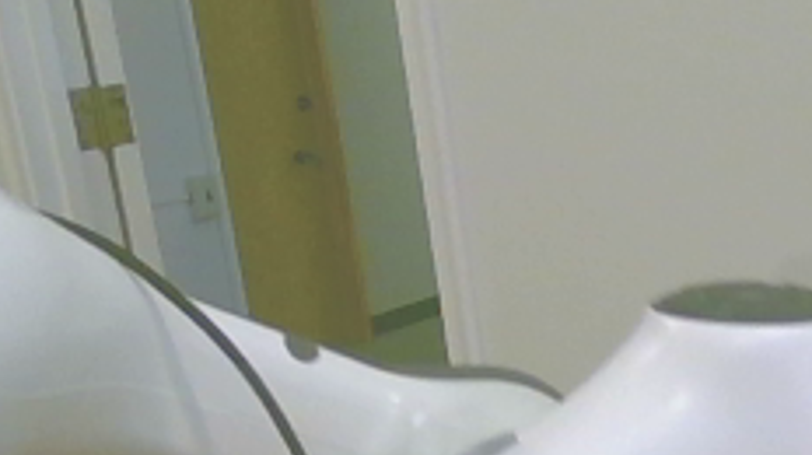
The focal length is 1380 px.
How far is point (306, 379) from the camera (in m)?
0.50
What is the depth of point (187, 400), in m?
0.48
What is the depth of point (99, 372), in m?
0.44
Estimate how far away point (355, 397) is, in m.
0.51
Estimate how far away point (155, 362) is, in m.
0.47
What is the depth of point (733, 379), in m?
0.43
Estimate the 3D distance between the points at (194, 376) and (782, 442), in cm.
20.4
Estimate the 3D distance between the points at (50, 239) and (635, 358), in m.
0.18
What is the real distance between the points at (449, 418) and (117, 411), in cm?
11.8
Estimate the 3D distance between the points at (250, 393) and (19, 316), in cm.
12.4
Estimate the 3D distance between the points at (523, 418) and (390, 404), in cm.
6.1
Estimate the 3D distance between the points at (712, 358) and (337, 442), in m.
0.15
